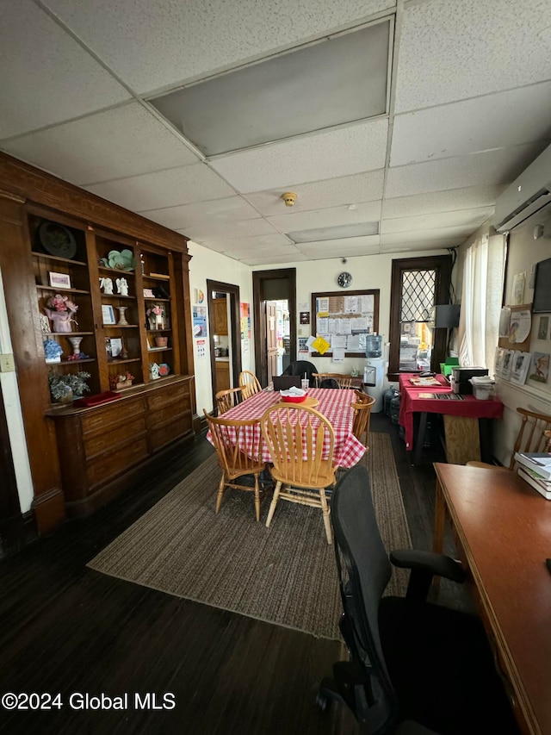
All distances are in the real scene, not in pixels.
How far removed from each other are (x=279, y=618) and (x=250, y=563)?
37cm

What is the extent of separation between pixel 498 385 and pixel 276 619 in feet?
8.51

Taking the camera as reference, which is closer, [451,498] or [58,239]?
[451,498]

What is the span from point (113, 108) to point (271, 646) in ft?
8.56

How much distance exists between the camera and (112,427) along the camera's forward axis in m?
2.50

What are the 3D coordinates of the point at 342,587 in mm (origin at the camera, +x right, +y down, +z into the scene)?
(178, 586, 775)

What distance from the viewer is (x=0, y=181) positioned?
1.77 m

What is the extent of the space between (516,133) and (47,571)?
12.2 feet

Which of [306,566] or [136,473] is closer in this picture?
[306,566]

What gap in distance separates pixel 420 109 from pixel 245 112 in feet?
2.83

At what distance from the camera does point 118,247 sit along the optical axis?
2.98 meters

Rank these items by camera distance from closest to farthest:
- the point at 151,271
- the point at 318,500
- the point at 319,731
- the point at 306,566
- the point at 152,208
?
the point at 319,731 → the point at 306,566 → the point at 318,500 → the point at 152,208 → the point at 151,271

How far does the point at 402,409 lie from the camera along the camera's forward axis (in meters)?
3.28

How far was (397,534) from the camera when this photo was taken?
6.44 ft

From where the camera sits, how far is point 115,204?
2580 millimetres

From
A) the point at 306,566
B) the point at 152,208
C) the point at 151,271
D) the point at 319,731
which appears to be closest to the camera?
the point at 319,731

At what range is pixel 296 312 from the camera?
16.5 feet

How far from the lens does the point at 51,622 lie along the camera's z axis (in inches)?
57.0

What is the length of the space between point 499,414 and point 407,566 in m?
2.19

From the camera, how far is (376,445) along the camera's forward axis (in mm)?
3428

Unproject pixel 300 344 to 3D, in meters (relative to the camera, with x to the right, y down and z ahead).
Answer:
(0.44, -0.41, 5.08)

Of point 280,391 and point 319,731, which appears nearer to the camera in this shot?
point 319,731

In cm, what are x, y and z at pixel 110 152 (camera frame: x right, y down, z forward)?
(-99, -130, 175)
